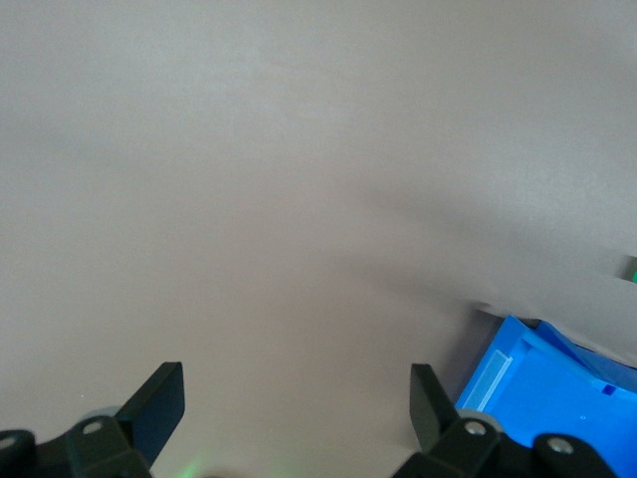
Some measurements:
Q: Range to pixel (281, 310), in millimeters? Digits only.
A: 566
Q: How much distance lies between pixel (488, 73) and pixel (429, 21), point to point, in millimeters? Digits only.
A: 94
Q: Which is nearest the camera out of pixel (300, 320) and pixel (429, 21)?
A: pixel (429, 21)
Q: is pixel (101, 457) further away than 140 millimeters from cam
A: Nope
